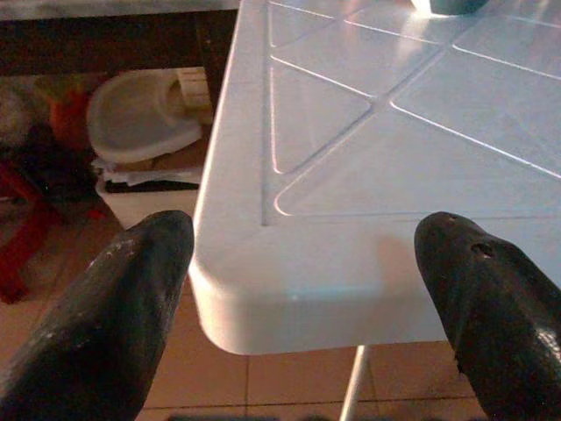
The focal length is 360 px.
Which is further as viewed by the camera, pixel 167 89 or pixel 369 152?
pixel 167 89

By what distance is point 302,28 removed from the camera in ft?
1.001

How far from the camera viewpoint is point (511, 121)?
0.624ft

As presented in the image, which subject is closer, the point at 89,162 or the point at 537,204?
the point at 537,204

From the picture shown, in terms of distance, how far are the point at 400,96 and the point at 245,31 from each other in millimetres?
165

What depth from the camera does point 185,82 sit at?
890 millimetres

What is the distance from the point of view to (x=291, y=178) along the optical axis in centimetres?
15.9

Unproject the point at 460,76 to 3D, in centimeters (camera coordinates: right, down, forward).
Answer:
(11.5, -8.7, 23.1)

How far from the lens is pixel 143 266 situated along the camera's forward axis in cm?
7.0

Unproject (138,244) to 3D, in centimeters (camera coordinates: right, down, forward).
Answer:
(-3.0, 0.7, 7.4)

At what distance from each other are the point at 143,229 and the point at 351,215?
0.082 metres

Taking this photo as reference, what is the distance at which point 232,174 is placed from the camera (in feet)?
0.532

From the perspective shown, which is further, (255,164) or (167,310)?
(255,164)

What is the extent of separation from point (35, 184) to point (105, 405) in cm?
121.2

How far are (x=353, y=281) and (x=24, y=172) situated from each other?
1.178 meters

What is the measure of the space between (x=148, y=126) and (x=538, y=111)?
917 mm

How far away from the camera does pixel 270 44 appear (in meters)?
0.282

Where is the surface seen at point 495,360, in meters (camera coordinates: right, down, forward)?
(0.040, 0.028, 0.066)

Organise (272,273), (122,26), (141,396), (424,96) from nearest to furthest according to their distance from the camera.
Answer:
(141,396)
(272,273)
(424,96)
(122,26)

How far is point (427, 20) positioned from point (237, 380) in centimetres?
76.4

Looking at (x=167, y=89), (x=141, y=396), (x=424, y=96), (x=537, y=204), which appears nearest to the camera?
(x=141, y=396)

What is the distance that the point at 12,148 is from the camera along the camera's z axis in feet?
3.215

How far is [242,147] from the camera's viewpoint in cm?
17.8
